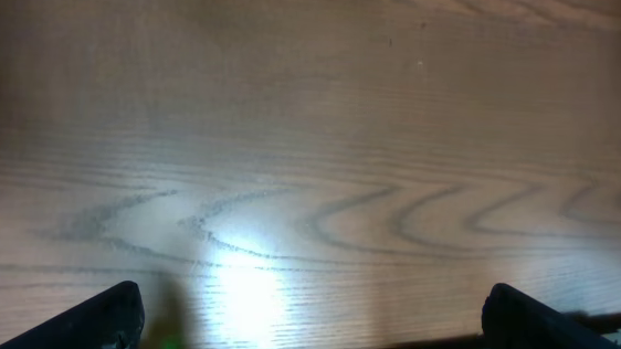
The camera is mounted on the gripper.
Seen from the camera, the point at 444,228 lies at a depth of 412 mm.
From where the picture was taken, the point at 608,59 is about 413 mm away.
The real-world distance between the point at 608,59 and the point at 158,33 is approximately 486 mm.
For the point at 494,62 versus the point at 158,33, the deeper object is the point at 494,62.
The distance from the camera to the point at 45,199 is 306 mm.
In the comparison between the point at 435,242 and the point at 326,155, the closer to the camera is the point at 326,155.
